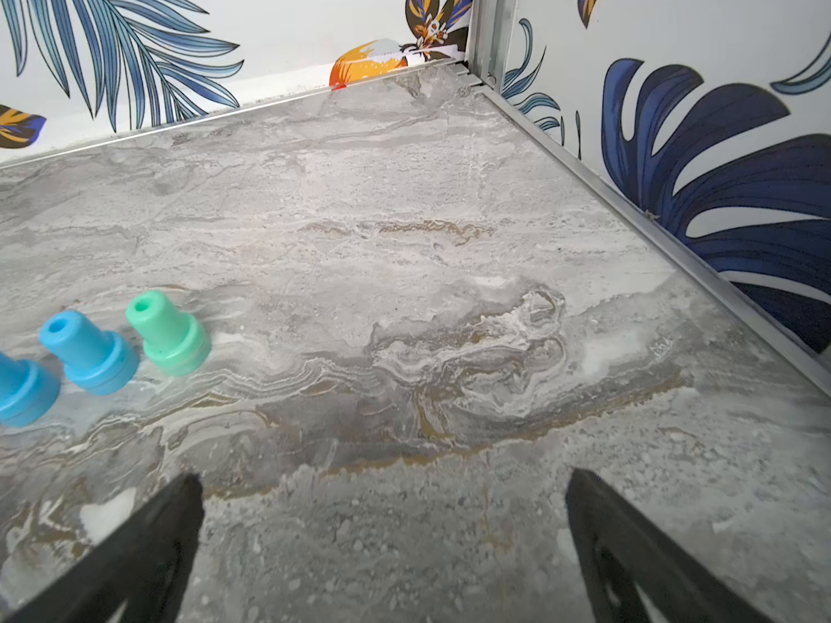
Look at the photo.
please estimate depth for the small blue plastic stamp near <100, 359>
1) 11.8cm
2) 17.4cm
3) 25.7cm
2
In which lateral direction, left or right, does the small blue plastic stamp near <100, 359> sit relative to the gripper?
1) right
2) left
2
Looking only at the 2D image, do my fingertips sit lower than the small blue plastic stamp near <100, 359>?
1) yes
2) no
1
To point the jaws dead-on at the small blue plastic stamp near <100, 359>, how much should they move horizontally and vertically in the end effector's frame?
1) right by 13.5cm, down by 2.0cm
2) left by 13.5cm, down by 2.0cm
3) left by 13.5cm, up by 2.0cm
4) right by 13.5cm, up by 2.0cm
2
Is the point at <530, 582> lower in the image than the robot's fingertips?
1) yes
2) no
1
